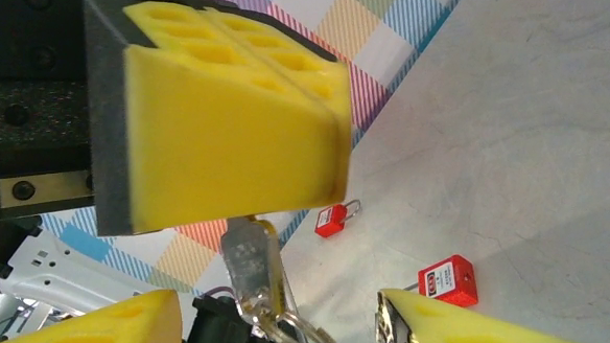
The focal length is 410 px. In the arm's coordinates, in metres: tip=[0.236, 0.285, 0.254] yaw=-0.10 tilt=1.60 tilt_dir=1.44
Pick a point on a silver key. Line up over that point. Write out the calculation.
Silver key: at (251, 258)
Where the gripper would land: (277, 310)
Gap right in the image ≈ 0.006 m (as if seen from straight overhead; perspective puts the point's pixel left of the landing spot)
Gap up in the image ≈ 0.002 m
Image right, in the arm's axes = (cos(yaw), sin(yaw)) = (cos(-0.10), sin(-0.10)) = (0.995, -0.100)
Image up, in the arm's axes = (-sin(yaw), cos(yaw)) = (0.100, 0.995)
Move = gap right × image right + gap up × image up = 0.006 × (0.995, -0.100) + 0.002 × (0.100, 0.995) = (0.006, 0.001) m
New position = tip + move = (0.236, 0.285) + (0.006, 0.001) = (0.242, 0.286) m
Distance to move = √(0.006² + 0.001²) = 0.006 m
Lined up already (within 0.02 m)? 0.006 < 0.02, so yes
